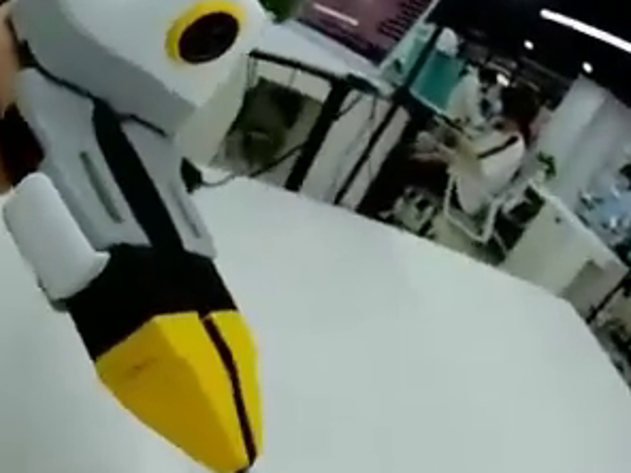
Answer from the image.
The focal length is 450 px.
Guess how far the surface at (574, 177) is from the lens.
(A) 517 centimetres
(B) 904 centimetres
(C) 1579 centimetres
A
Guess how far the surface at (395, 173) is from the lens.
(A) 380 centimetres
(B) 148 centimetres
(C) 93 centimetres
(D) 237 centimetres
D
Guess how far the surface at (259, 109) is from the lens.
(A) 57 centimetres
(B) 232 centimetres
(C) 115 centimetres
B
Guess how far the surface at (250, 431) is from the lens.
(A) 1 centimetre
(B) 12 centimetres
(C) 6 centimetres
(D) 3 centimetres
B
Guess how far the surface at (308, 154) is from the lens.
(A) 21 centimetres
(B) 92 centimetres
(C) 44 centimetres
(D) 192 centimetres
B
